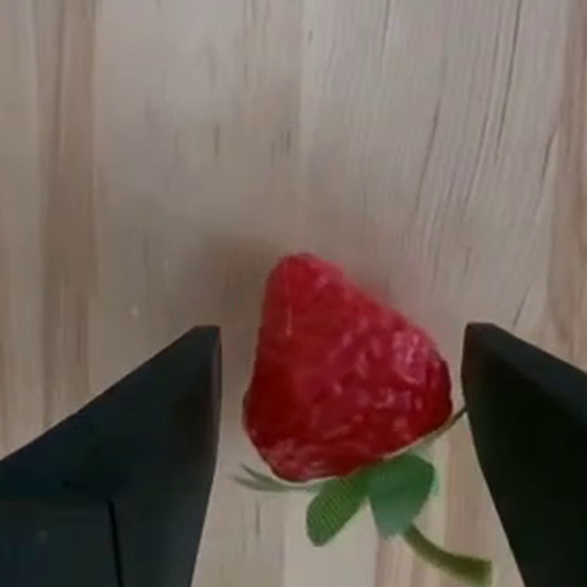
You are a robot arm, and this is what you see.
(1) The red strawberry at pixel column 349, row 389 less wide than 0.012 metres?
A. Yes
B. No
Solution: B
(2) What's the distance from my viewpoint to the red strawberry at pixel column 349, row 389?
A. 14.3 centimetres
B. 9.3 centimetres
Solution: B
